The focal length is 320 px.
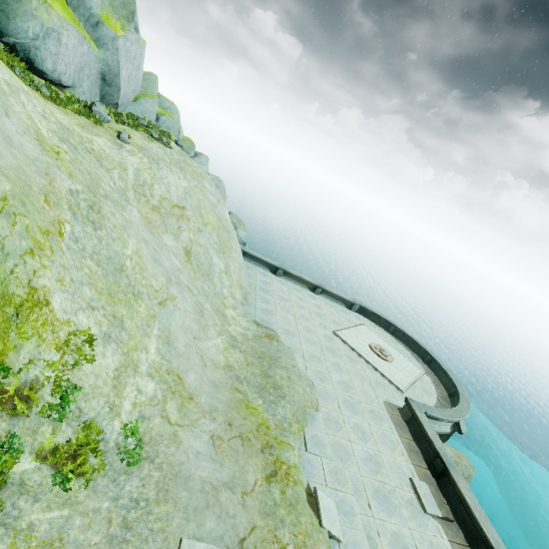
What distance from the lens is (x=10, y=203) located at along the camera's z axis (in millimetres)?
7010

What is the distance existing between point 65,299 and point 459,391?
23424 mm

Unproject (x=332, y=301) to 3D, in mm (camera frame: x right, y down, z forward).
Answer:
(4928, 2354, 27714)

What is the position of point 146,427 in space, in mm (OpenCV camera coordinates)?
(-3453, 4136, 8323)

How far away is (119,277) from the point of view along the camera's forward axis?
32.9 ft

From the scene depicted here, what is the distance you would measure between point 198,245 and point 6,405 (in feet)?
38.4

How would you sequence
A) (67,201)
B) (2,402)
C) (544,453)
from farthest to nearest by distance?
(544,453) > (67,201) > (2,402)

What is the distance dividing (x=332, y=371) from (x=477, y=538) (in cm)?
849

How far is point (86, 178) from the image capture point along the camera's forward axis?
10.5 meters

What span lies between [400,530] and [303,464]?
3.83 meters

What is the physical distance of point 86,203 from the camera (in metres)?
9.66

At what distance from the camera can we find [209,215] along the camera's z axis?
19142 millimetres

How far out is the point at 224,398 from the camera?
10.9 m

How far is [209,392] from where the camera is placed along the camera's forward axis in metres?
10.7

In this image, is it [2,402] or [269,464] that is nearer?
[2,402]

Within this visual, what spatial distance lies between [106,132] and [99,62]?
520cm

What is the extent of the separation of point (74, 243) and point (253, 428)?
25.7 ft

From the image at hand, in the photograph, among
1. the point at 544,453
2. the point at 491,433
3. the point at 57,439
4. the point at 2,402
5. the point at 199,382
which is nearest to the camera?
the point at 2,402

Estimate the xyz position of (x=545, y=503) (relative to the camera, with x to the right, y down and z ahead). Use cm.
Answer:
(3200, 2715, 3762)

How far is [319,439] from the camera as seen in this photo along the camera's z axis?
475 inches

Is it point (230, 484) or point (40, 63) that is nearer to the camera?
point (230, 484)

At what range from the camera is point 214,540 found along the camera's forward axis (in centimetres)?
692

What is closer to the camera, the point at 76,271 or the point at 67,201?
the point at 76,271
